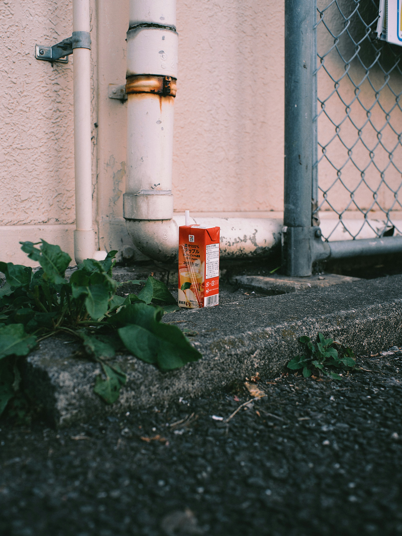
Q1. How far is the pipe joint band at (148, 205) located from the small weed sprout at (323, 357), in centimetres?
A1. 38.4 centimetres.

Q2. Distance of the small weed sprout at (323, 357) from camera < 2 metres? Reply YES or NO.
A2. YES.

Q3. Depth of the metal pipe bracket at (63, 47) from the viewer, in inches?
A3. 37.3 inches.

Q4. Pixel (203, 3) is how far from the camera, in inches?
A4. 43.0 inches.

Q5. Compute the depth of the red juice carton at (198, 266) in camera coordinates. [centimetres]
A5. 85.2 centimetres.

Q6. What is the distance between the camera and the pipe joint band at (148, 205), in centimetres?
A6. 96.9 centimetres.

